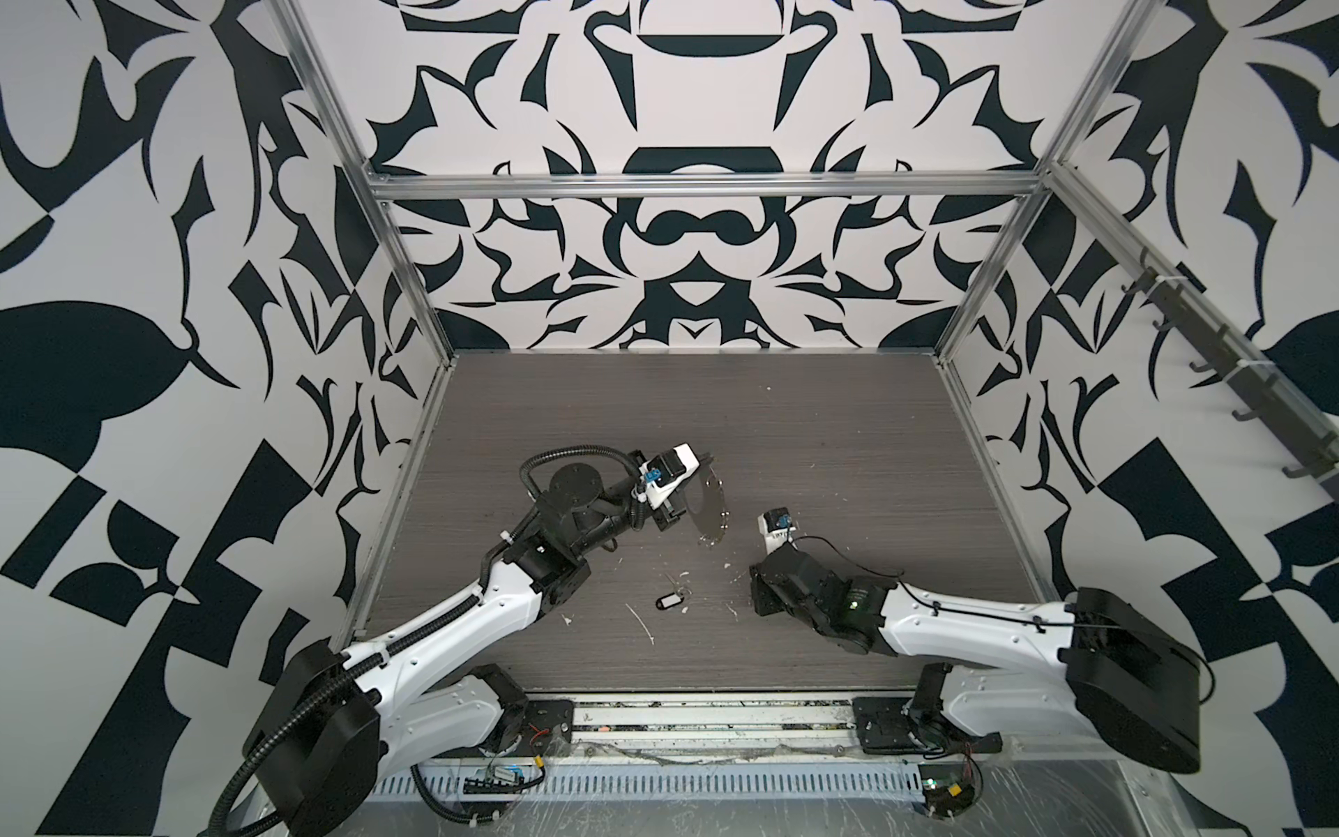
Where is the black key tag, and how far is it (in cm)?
(667, 600), 87.5 cm
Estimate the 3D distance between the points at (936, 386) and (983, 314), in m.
0.18
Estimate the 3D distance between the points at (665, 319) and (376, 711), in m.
0.95
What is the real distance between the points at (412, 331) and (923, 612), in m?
1.10
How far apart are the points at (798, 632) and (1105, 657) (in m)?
0.48
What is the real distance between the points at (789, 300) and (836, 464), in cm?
38.3
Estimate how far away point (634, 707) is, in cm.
78.4
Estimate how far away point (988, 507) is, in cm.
100.8
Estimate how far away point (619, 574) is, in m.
0.91
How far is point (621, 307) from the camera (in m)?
1.19
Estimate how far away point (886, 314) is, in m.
1.22
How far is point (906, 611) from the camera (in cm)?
57.2
